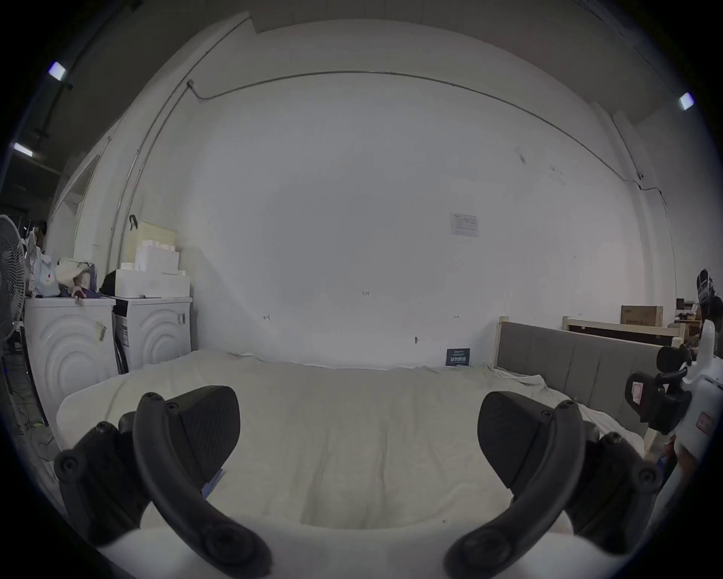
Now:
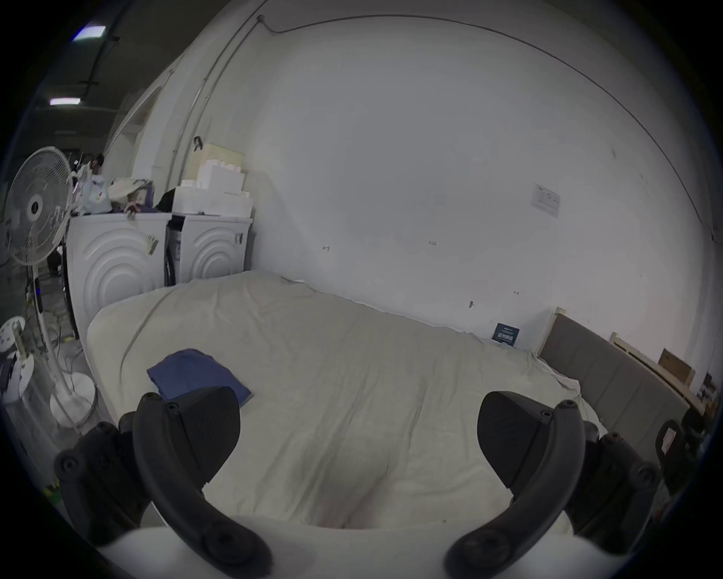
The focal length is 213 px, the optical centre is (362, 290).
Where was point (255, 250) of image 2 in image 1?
[200, 328]
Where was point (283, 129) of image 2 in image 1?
[212, 202]
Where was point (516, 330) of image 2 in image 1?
[467, 350]
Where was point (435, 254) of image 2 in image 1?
[370, 303]
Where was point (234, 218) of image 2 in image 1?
[174, 299]
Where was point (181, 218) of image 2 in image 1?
[124, 303]
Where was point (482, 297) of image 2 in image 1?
[424, 330]
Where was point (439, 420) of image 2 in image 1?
[407, 456]
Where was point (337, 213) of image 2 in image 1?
[271, 282]
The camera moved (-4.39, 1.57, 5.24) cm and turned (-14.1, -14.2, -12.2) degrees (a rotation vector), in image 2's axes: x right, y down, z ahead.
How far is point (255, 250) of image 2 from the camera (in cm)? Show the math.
Match in image 1: (200, 328)
Lens distortion: too large to triangulate
Depth ~ 151.0 cm
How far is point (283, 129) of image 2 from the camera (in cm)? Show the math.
Match in image 1: (212, 202)
Lens distortion: too large to triangulate
Depth ~ 127.5 cm
